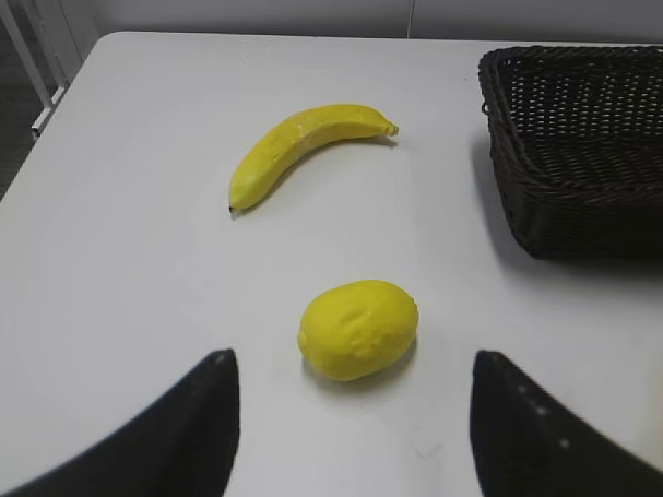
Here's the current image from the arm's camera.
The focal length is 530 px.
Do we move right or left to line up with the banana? left
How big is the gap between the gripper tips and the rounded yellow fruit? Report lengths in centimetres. 21.5 centimeters
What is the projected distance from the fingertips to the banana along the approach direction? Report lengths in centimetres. 39.6 centimeters
